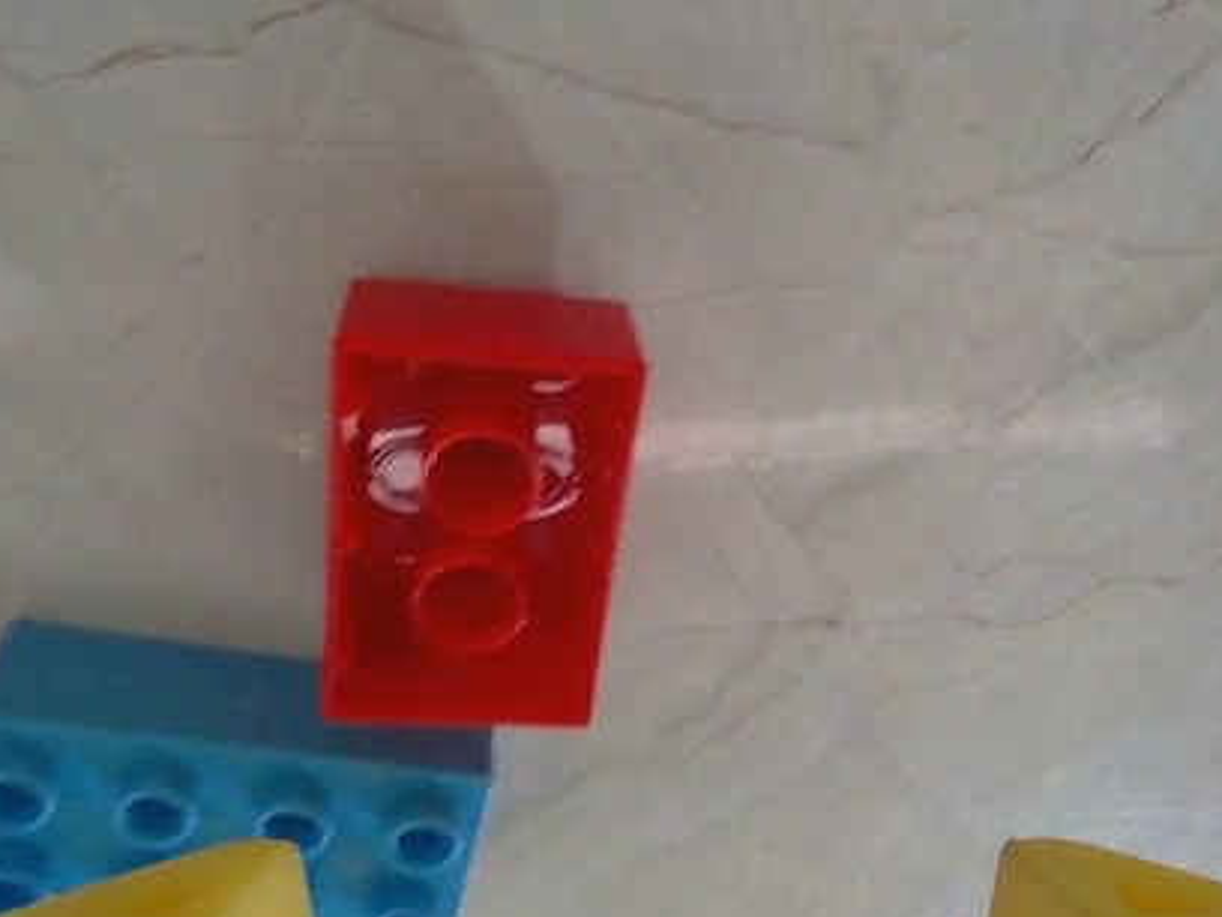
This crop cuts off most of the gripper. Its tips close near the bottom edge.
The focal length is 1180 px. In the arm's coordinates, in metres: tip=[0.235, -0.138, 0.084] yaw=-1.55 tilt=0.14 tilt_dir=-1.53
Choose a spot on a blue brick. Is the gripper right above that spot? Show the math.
Blue brick: at (214, 795)
Where the gripper would land: (591, 594)
Error right in the image ≈ -0.047 m
Error up in the image ≈ -0.027 m
Image right, in the arm's axes = (cos(yaw), sin(yaw)) = (cos(-1.55), sin(-1.55)) = (0.021, -1.000)
Image up, in the arm's axes = (-sin(yaw), cos(yaw)) = (1.000, 0.021)
Move = error right × image right + error up × image up = -0.047 × (0.021, -1.000) + (-0.027) × (1.000, 0.021) = (-0.028, 0.046) m
New position = tip + move = (0.235, -0.138) + (-0.028, 0.046) = (0.207, -0.092) m
Distance to move = √((-0.028)² + 0.046²) = 0.054 m
Lined up (within 0.02 m)? 0.054 ≥ 0.02, so no
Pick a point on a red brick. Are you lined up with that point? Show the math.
Red brick: at (474, 501)
Where the gripper would land: (591, 594)
Error right in the image ≈ -0.012 m
Error up in the image ≈ 0.012 m
Image right, in the arm's axes = (cos(yaw), sin(yaw)) = (cos(-1.55), sin(-1.55)) = (0.021, -1.000)
Image up, in the arm's axes = (-sin(yaw), cos(yaw)) = (1.000, 0.021)
Move = error right × image right + error up × image up = -0.012 × (0.021, -1.000) + 0.012 × (1.000, 0.021) = (0.012, 0.012) m
New position = tip + move = (0.235, -0.138) + (0.012, 0.012) = (0.247, -0.126) m
Distance to move = √(0.012² + 0.012²) = 0.017 m
Lined up (within 0.02 m)? 0.017 < 0.02, so yes
